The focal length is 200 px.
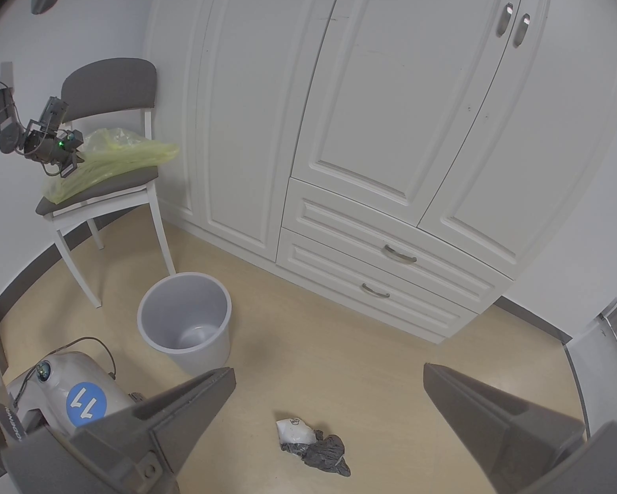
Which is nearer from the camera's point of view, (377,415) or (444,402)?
(444,402)

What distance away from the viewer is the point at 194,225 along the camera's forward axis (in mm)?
920

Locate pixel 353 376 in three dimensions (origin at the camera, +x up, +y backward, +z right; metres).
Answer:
(-0.433, -0.598, 0.148)

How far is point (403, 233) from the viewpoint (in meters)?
0.559

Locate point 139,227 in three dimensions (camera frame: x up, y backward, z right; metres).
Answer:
(0.121, -0.926, -0.907)

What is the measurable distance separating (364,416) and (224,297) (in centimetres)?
55.0

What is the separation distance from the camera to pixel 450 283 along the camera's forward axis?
57.3cm

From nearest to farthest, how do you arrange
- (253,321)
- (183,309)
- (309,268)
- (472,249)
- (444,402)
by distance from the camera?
(444,402) → (472,249) → (183,309) → (253,321) → (309,268)

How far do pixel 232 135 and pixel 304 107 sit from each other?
0.837ft

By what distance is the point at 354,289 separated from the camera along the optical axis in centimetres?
74.8

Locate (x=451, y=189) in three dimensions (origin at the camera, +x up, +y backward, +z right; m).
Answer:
(0.155, -0.446, 0.362)

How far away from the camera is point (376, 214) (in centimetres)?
56.4

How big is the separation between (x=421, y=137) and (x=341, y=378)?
28.95 inches

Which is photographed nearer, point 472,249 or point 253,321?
point 472,249

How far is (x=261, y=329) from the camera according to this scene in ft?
2.217

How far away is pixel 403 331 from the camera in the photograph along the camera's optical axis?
2.551 feet

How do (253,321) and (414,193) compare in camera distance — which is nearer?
(414,193)

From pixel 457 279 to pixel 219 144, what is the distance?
903 millimetres

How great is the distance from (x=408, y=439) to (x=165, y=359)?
81.5 centimetres

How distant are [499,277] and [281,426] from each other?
2.522 feet

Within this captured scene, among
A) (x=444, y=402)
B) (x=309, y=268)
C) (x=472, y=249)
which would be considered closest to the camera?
(x=444, y=402)

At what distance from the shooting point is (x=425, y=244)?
54.6 cm

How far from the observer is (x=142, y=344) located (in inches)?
20.37
